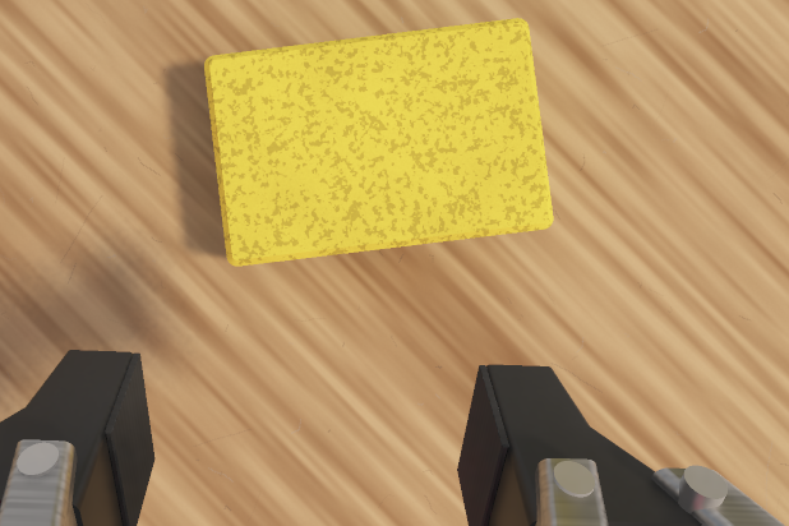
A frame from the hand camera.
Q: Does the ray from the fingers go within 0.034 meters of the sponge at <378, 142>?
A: yes
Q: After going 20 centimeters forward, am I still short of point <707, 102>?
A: no
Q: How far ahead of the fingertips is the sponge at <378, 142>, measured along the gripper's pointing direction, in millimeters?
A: 114 millimeters
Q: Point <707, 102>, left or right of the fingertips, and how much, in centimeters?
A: 13.6 centimeters right
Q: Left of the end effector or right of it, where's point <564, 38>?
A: right
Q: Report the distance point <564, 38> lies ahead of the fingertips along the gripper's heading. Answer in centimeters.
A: 16.0 centimeters
